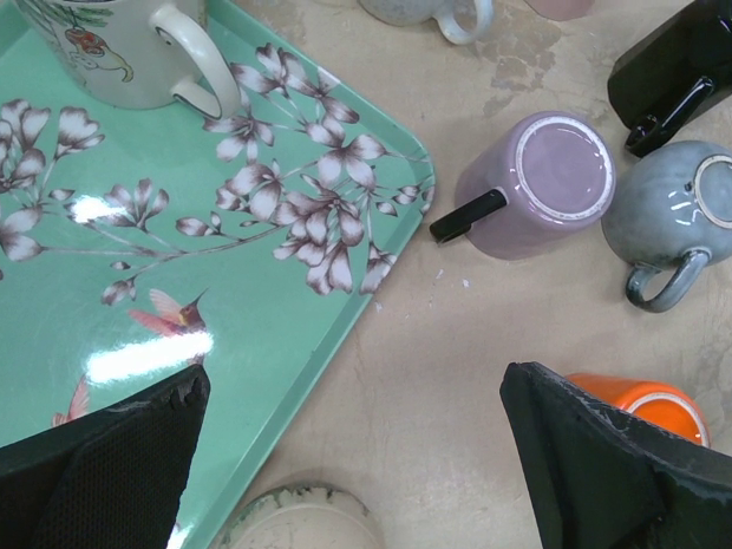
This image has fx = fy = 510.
Tell me how far the end effector's fingertips are from the mug at <537, 185>. Measure in mm.
217 mm.
Robot, is the handle at <175, 30> under 470 mm from your finger tips?
Yes.
